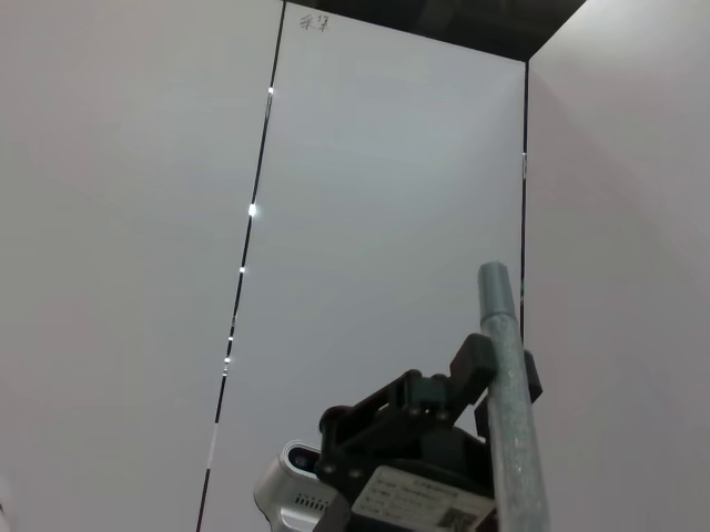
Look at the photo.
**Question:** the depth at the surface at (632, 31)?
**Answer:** Approximately 33.6 inches

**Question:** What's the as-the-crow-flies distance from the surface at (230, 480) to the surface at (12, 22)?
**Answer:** Approximately 26.3 inches

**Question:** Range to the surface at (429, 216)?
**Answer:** Approximately 38.9 inches

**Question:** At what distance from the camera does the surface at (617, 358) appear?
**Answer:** Approximately 30.2 inches

